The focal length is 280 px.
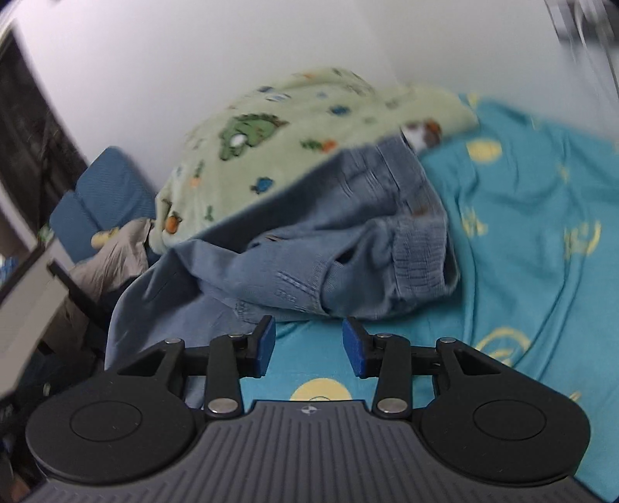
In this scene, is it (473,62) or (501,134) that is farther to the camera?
(473,62)

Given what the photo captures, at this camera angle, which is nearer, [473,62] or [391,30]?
[473,62]

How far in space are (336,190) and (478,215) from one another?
209 millimetres

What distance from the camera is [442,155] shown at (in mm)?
459

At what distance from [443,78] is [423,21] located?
0.211 meters

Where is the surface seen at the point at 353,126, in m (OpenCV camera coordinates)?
(0.094, -0.277, 0.594)

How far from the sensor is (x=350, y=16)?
0.930 m

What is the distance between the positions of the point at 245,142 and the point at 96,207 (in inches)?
39.72

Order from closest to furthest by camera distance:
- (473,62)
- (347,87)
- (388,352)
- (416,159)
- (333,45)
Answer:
(388,352), (416,159), (473,62), (347,87), (333,45)

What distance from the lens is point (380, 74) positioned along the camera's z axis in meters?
1.082

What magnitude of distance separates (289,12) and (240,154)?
803 mm

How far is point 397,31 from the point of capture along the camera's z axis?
31.74 inches

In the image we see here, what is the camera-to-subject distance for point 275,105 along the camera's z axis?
0.738 m

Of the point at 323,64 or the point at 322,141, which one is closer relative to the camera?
the point at 322,141

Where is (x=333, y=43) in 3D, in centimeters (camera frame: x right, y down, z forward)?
(9.9, -88.7, 100.0)

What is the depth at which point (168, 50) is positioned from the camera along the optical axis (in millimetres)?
923

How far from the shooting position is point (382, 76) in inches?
42.84

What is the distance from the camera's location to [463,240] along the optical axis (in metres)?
0.292

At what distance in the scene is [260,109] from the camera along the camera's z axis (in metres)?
0.736

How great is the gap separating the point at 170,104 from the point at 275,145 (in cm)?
78.4

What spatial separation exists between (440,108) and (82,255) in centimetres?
165.5

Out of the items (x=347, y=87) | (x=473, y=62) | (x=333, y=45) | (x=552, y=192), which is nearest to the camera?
(x=552, y=192)

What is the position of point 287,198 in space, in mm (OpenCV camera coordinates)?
(-34, -79, 423)
